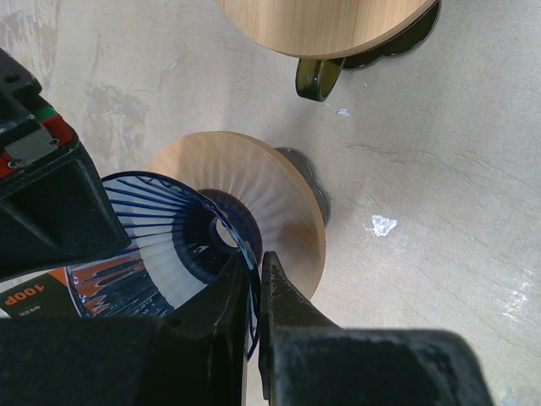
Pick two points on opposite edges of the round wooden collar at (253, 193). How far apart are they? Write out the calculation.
True size ≈ 9.3 cm
Edge pixels: (183, 136), (325, 251)
Size in pixels = √((325 - 183)² + (251 - 136)²) = 183 px
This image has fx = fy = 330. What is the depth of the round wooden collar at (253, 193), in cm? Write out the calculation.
Depth = focal length × true size / size in pixels = 330 × 9.3 / 183 = 16.8 cm
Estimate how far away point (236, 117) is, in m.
0.261
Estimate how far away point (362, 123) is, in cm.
22.6
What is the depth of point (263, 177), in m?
0.159
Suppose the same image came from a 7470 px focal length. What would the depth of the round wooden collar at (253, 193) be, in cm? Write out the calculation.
Depth = focal length × true size / size in pixels = 7470 × 9.3 / 183 = 379.6 cm
